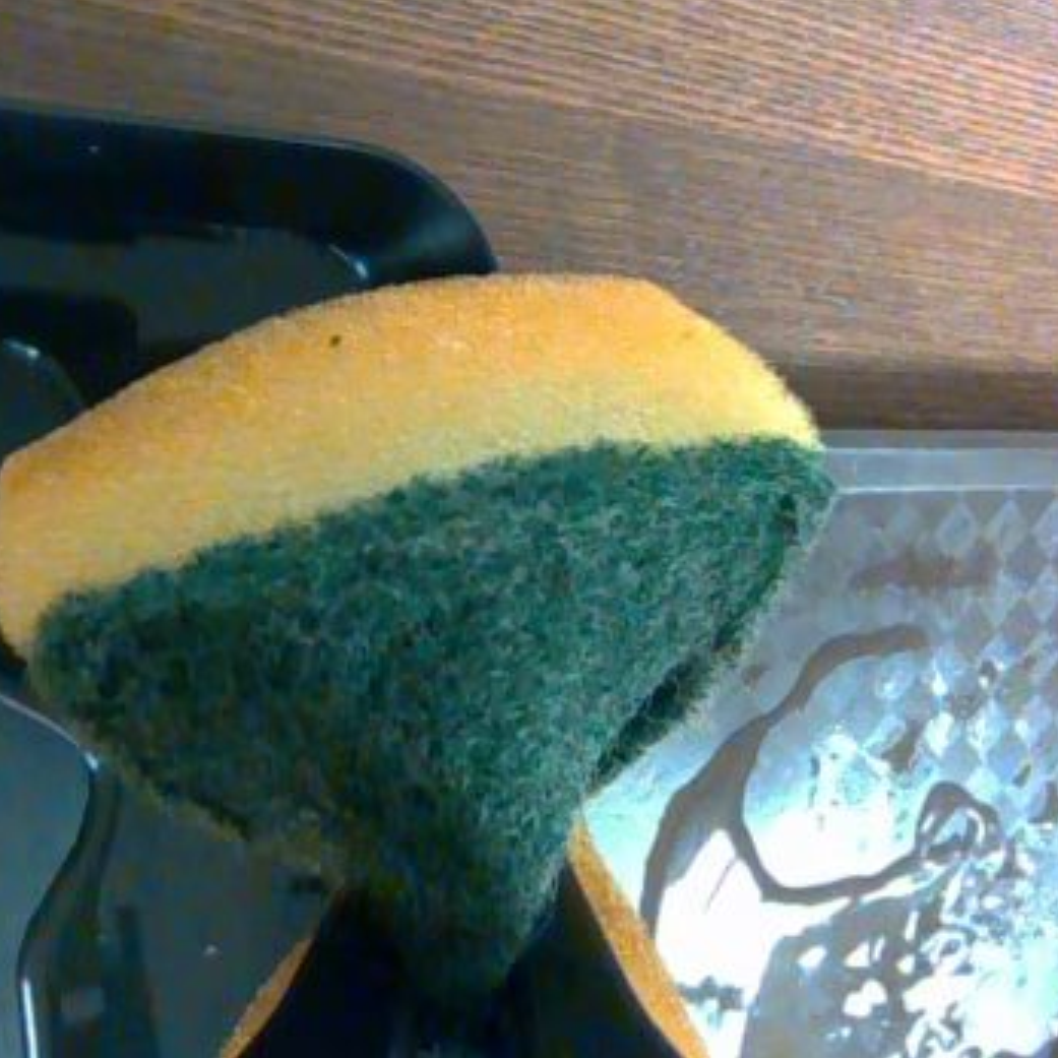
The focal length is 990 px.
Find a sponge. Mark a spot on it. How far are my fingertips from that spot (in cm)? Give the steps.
Where the fingertips would meet: pixel (460, 864), depth ≈ 9.5 cm
Sponge: pixel (382, 568), depth ≈ 6.6 cm
Ahead = object depth − fingertip depth = 6.6 − 9.5 = -2.9 cm
Right of the fingertips ≈ -0.5 cm
Down from the fingertips ≈ -3.0 cm
Straight-line distance = √(ahead² + right² + down²) = √((-2.9)² + (-0.5)² + (-3.0)²) = 4.2 cm
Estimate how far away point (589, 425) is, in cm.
7.0
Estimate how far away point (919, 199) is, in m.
0.232
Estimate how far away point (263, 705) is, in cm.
6.9
